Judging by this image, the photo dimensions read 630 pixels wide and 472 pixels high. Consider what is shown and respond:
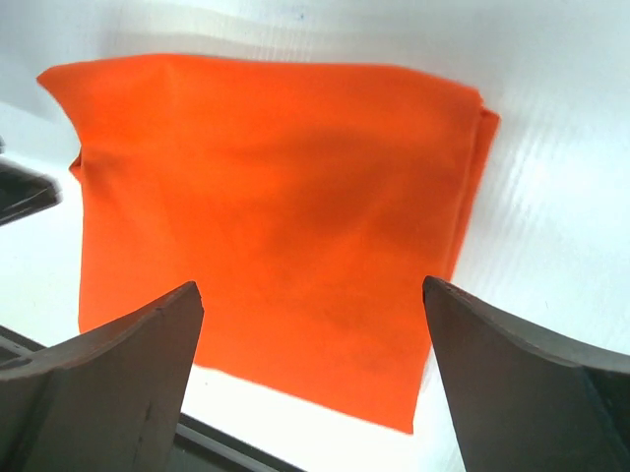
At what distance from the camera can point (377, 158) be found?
0.206 m

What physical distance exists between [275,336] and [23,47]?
264 mm

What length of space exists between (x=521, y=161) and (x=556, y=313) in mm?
92

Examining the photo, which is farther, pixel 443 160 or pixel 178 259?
pixel 178 259

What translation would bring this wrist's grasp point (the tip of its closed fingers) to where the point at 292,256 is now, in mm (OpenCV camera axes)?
(-13, -8, 90)

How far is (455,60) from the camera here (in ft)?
0.648

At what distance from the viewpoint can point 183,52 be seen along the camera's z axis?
23.3 cm

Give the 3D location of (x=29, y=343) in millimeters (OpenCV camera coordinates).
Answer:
(-266, 96, 352)

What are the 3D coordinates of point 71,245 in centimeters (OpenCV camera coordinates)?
(-19.4, 0.3, 30.2)

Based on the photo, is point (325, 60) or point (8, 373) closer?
point (8, 373)

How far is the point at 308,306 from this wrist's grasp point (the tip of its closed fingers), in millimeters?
99

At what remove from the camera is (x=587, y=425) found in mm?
61

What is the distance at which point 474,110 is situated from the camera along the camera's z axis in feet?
0.622

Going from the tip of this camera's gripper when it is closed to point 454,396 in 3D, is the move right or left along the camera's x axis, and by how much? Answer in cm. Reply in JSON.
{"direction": "right", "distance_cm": 4.5}

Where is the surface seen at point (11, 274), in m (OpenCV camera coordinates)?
(-0.264, 0.030, 0.329)

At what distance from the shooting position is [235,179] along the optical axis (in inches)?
9.26

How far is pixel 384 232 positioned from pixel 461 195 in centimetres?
4.6

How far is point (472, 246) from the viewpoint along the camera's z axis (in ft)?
0.726

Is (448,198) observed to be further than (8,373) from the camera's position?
Yes

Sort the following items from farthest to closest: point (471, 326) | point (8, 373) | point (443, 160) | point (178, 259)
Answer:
point (178, 259)
point (443, 160)
point (471, 326)
point (8, 373)

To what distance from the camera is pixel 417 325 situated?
22.7 centimetres

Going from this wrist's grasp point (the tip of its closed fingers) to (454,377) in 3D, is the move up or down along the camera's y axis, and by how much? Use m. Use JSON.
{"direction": "down", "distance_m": 0.025}

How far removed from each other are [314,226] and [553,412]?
17.2 cm

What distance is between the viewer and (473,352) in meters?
0.103

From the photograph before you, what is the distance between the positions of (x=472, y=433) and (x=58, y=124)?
1.031 ft

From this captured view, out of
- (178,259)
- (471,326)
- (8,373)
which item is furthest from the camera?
(178,259)

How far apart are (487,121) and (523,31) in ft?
0.151
